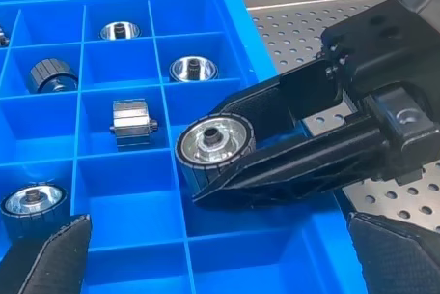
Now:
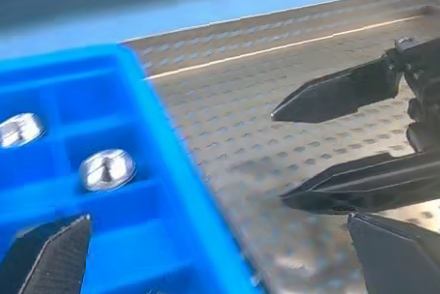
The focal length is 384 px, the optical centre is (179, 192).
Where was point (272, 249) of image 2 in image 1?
hidden
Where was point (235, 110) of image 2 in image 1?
hidden
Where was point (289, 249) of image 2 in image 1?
hidden
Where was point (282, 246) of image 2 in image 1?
hidden
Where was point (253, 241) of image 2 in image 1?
hidden
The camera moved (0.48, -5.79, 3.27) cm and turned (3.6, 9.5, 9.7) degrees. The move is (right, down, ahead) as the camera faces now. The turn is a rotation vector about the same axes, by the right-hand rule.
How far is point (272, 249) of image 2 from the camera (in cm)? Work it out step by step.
Match in image 1: hidden, so can't triangulate
Depth ~ 24.8 cm
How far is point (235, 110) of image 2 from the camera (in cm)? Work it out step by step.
Match in image 1: hidden, so can't triangulate
Depth ~ 34.8 cm
